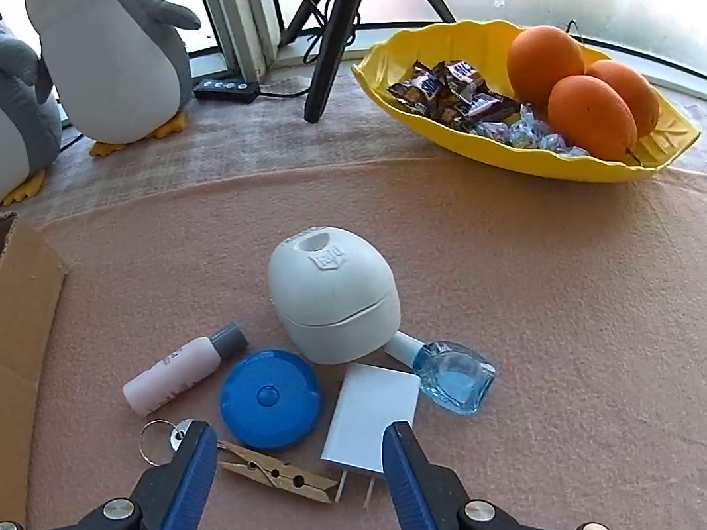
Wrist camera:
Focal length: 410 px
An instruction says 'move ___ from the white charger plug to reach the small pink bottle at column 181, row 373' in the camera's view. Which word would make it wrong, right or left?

right

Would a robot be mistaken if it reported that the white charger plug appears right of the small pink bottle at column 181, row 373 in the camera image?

no

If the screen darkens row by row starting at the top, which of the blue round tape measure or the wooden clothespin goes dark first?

the blue round tape measure

